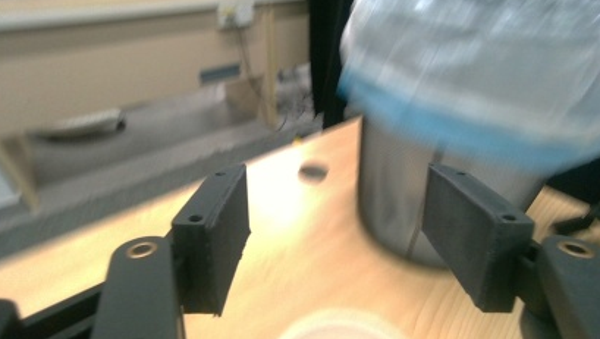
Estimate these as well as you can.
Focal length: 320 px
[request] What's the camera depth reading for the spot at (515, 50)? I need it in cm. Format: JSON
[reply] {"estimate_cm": 19}
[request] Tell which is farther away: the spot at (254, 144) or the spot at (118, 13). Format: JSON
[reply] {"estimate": "spot at (254, 144)"}
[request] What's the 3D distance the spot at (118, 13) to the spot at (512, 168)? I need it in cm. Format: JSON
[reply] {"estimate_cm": 134}
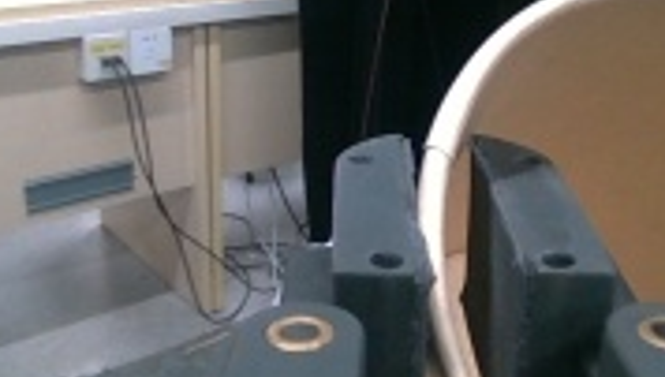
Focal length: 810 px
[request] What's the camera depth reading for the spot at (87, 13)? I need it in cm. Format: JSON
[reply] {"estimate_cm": 143}
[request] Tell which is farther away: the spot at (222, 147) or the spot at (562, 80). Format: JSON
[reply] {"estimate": "spot at (222, 147)"}
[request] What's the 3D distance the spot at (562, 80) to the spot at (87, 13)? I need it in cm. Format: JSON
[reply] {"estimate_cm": 138}
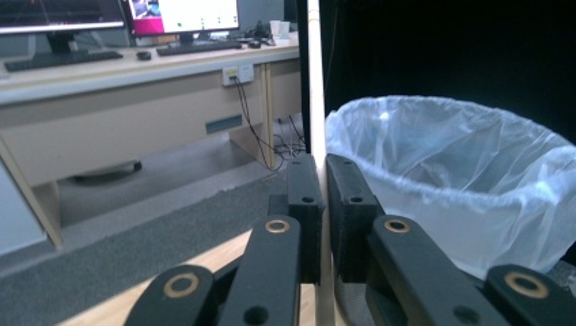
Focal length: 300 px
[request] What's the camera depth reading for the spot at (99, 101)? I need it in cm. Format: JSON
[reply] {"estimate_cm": 121}
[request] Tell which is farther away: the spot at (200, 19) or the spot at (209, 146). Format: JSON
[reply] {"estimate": "spot at (209, 146)"}
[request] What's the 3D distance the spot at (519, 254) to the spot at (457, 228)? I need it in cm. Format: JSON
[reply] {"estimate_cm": 5}
